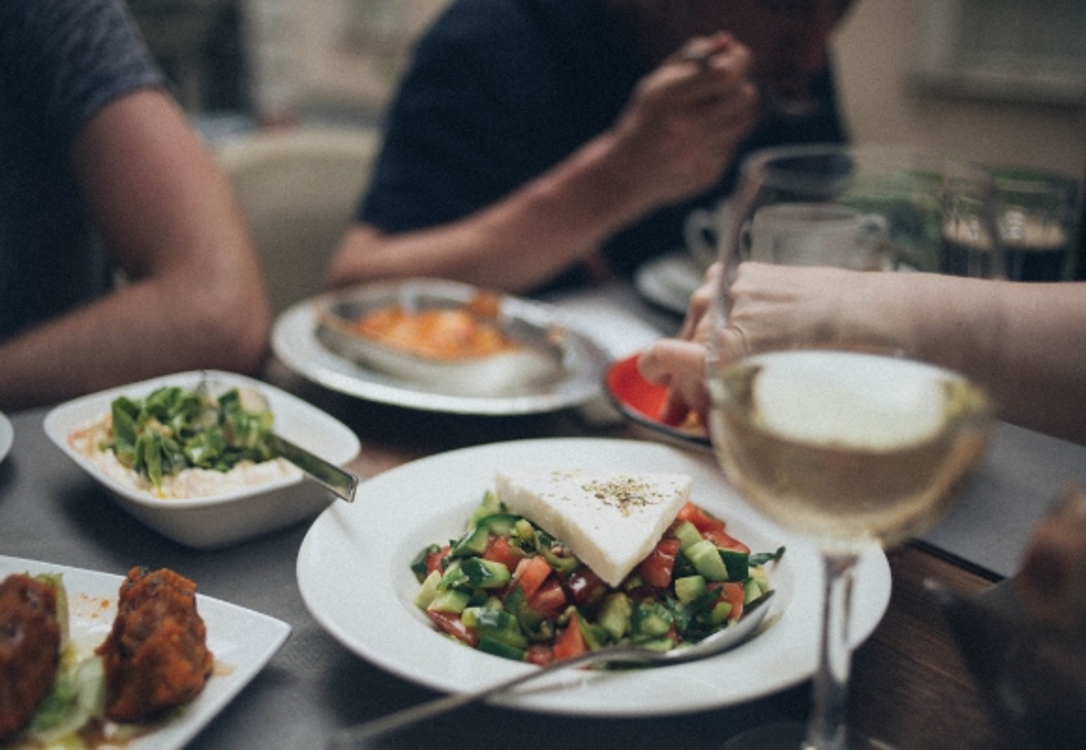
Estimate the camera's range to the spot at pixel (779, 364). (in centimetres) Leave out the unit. 49.2
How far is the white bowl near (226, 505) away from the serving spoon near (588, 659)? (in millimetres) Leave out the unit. 213
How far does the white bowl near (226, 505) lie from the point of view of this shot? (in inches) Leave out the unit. 25.8
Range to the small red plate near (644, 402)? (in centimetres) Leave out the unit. 84.3
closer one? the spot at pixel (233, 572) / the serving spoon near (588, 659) serving spoon near (588, 659)
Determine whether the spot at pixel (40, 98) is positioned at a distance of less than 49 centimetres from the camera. No.
